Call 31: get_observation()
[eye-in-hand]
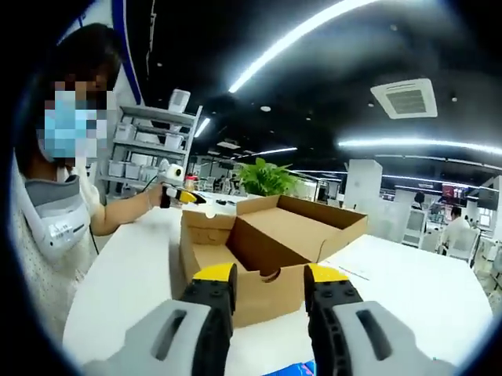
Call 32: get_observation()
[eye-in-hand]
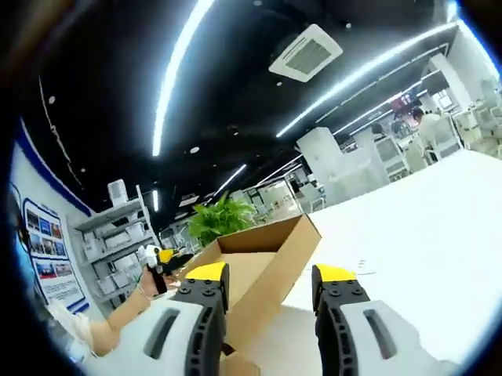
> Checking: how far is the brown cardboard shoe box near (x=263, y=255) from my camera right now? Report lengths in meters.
0.29 m
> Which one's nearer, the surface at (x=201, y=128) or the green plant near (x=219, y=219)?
the green plant near (x=219, y=219)
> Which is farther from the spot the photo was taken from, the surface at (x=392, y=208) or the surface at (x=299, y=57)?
the surface at (x=299, y=57)
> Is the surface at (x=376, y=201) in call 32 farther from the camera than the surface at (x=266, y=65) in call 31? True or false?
false
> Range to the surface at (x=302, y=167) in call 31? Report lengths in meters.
5.44 m
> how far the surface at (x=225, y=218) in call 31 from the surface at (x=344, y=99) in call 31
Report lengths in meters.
2.94 m
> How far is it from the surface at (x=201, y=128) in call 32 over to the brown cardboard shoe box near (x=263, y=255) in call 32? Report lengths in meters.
3.01 m
